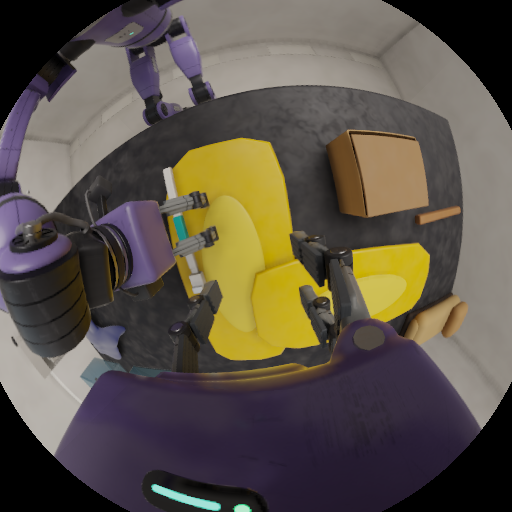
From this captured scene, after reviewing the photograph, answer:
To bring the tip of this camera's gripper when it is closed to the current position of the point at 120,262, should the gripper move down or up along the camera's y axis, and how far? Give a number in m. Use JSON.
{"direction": "up", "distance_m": 0.023}

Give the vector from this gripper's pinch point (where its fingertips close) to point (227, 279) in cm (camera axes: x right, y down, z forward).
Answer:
(-5.7, 1.7, 18.4)

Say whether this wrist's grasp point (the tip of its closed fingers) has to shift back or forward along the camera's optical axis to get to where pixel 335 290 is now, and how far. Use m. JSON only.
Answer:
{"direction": "back", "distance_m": 0.090}

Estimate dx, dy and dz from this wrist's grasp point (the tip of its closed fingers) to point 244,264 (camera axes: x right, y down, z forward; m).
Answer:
(-0.023, -0.013, 0.175)

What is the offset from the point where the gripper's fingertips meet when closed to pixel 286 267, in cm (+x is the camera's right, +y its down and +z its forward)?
(5.4, -0.7, 16.6)

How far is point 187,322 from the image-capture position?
10.4 centimetres

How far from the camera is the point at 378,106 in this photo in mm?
221

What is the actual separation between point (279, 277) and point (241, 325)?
0.487ft

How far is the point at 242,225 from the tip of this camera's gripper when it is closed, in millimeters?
176

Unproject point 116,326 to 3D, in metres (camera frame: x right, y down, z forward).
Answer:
(-0.451, 0.228, 0.393)

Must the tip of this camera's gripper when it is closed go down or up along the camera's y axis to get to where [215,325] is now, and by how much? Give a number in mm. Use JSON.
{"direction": "down", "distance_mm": 134}

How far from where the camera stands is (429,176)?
0.265 m

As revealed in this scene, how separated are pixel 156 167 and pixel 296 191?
28.4cm

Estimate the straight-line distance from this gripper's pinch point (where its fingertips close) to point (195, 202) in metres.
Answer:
0.136

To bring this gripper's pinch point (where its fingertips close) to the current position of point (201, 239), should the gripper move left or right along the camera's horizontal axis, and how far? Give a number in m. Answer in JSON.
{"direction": "left", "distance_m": 0.071}

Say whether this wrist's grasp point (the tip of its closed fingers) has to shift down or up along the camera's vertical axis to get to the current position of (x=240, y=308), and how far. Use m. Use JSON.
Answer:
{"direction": "down", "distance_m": 0.082}

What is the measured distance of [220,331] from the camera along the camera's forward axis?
378 millimetres

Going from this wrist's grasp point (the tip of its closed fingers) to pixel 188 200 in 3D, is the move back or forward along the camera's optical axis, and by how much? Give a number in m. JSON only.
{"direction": "forward", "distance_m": 0.051}

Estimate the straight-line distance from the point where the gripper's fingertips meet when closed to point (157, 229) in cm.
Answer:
11.8

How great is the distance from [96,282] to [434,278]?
31.33 inches
